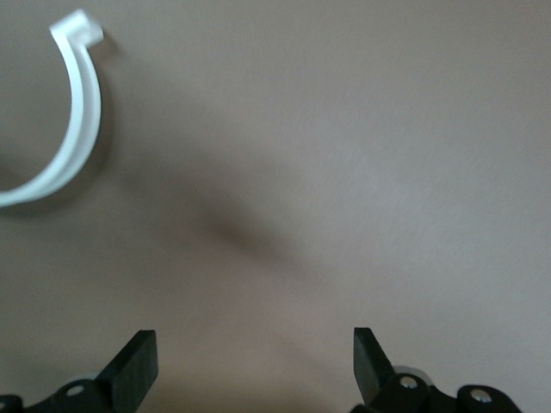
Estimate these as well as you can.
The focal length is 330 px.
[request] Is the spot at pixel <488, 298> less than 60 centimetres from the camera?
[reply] Yes
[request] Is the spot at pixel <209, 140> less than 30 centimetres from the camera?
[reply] Yes
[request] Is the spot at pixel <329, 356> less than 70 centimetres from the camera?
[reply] Yes
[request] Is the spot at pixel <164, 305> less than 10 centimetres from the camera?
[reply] No
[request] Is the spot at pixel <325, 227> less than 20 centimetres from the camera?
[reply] No
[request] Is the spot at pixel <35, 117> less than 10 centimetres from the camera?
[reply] No
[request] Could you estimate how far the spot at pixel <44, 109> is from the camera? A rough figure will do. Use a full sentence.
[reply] From the viewpoint of this photo, the spot at pixel <44, 109> is 25 centimetres away.
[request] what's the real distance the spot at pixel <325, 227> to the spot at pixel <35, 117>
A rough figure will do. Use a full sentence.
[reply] The distance from the spot at pixel <325, 227> to the spot at pixel <35, 117> is 24 centimetres.
